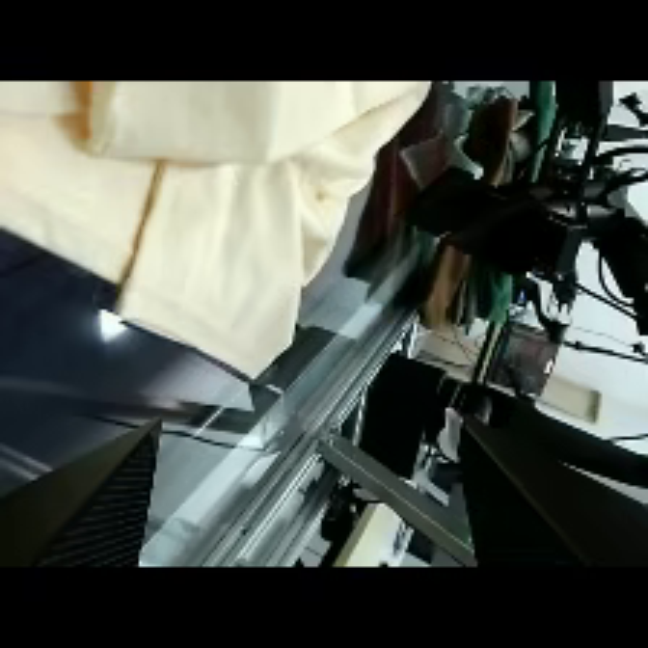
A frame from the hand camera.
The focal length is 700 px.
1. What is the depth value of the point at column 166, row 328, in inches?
Close to 13.3 inches.
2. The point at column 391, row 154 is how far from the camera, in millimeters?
It's roughly 639 millimeters from the lens.
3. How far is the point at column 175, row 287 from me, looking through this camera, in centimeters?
Its depth is about 32.8 centimeters.
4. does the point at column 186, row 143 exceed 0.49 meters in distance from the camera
No.
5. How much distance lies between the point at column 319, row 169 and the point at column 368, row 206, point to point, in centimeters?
Looks like 22.4 centimeters.
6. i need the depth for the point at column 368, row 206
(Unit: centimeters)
Approximately 63.3 centimeters.
